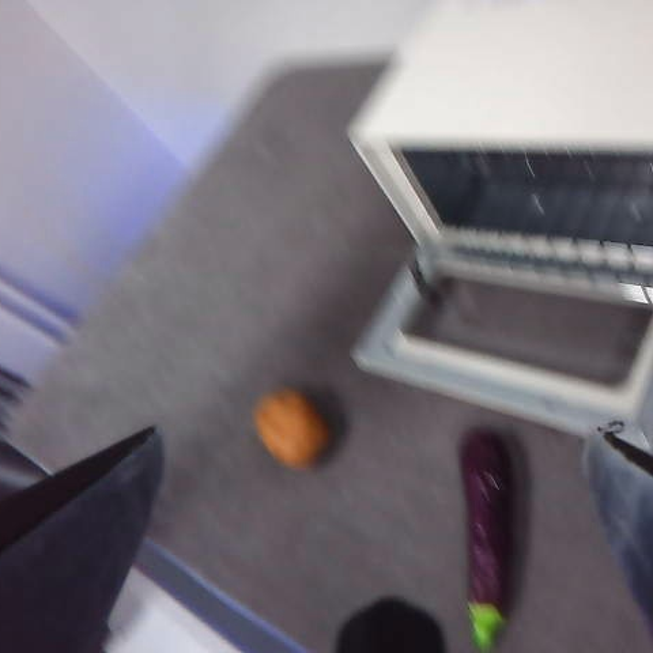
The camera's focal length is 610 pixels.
The axial distance from the jaws to the eggplant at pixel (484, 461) is 33.2 cm.
With respect to the fingers, the eggplant is located on the right.
